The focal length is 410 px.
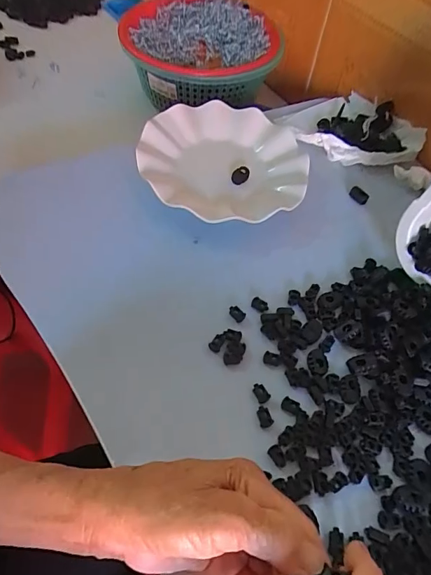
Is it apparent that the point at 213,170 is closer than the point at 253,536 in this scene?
No

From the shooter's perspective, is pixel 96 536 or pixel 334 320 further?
pixel 334 320

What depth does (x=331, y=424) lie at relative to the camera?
314 millimetres

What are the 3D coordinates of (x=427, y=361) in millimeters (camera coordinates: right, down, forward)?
(176, 61, 342)

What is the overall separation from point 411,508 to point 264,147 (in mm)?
382

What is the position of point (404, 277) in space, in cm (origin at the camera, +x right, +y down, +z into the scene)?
(18.0, -1.0, 39.2)

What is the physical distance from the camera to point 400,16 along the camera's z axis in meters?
0.576

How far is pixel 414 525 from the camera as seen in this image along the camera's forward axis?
0.912ft

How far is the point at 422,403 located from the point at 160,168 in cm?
33.5

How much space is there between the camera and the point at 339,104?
1.777 ft

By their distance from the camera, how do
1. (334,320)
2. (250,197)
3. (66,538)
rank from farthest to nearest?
(250,197) → (334,320) → (66,538)

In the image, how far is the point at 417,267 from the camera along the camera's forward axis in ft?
1.238

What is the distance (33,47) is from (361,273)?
2.344ft

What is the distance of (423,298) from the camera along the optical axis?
0.370 m

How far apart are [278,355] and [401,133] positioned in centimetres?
34.9

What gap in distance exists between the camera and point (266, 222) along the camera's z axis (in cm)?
40.5

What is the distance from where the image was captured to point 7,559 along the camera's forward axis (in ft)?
1.298

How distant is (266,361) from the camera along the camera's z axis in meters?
0.340

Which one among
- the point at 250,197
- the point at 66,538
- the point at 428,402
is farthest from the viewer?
the point at 250,197

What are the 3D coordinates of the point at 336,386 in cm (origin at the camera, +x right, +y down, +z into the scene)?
(9.7, 8.0, 33.1)

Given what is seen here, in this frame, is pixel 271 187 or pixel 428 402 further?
pixel 271 187

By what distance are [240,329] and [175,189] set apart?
17.1 centimetres

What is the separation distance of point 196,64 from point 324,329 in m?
0.425
